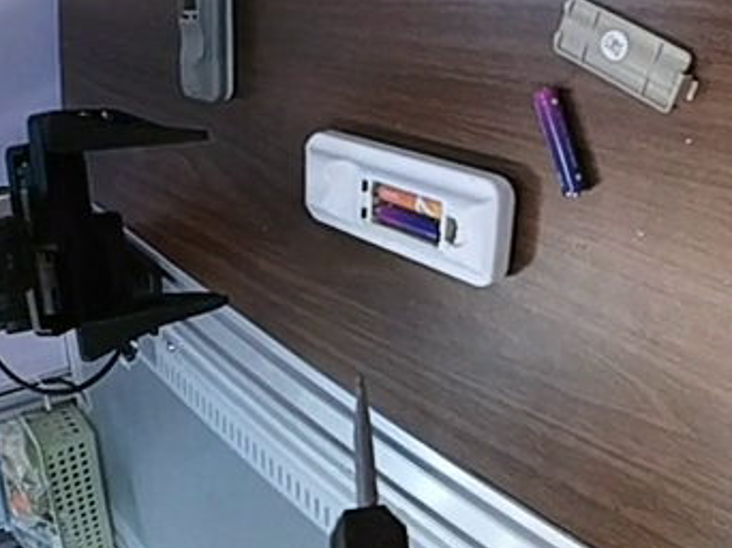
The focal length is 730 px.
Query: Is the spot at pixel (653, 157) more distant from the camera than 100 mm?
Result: yes
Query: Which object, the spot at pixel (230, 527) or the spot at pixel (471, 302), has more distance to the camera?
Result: The spot at pixel (230, 527) is deeper.
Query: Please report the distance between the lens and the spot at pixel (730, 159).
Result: About 230 mm from the camera.
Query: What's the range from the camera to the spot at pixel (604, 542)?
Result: The depth is 313 mm.
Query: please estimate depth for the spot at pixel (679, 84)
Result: Estimated at 229 mm.
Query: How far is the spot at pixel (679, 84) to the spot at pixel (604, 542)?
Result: Somewhere around 209 mm.
